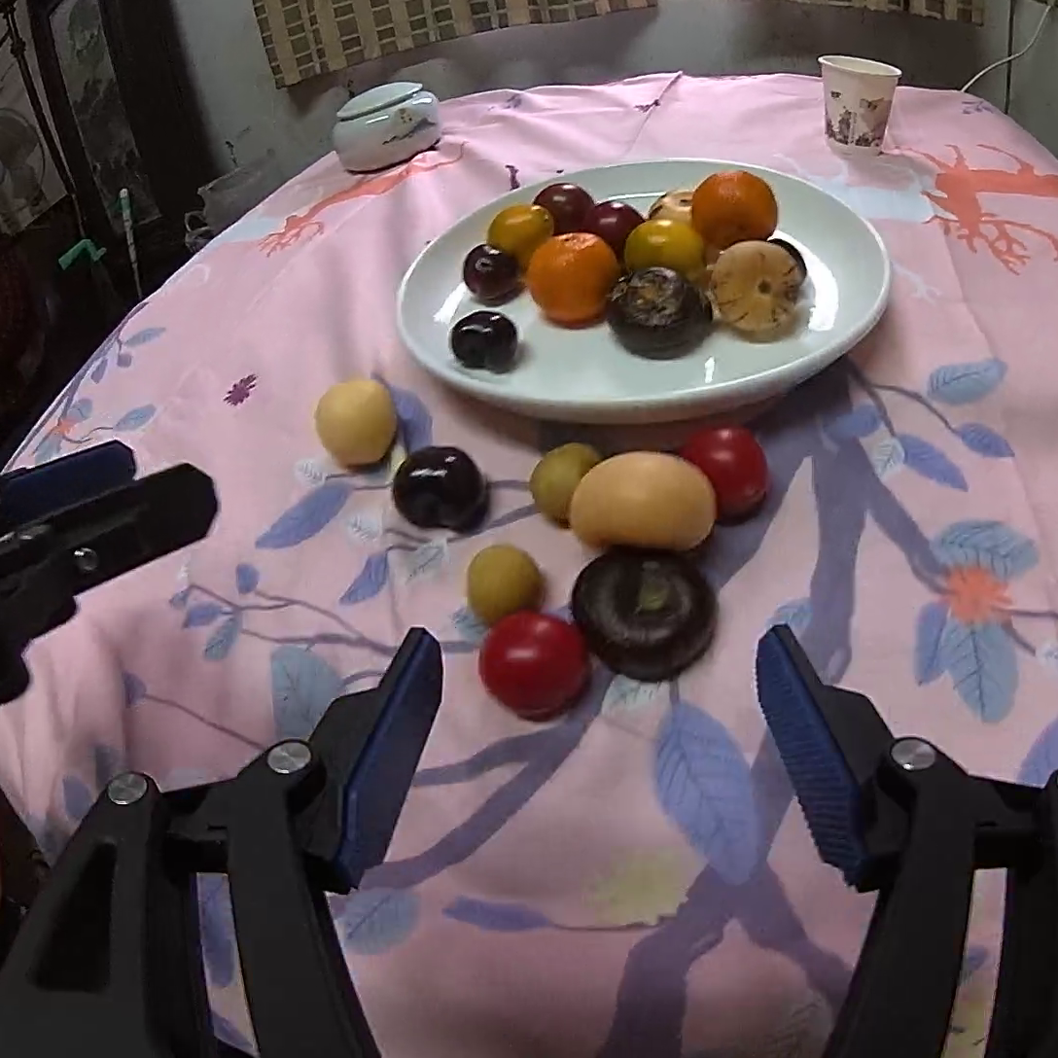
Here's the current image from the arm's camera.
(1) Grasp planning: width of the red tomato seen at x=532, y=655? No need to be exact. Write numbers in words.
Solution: three centimetres
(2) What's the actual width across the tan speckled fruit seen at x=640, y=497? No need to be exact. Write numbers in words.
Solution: three centimetres
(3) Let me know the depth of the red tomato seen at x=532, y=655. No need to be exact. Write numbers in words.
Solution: sixteen centimetres
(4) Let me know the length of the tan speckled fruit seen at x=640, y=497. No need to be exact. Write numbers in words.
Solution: four centimetres
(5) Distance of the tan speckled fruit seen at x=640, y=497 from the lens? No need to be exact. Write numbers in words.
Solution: eighteen centimetres
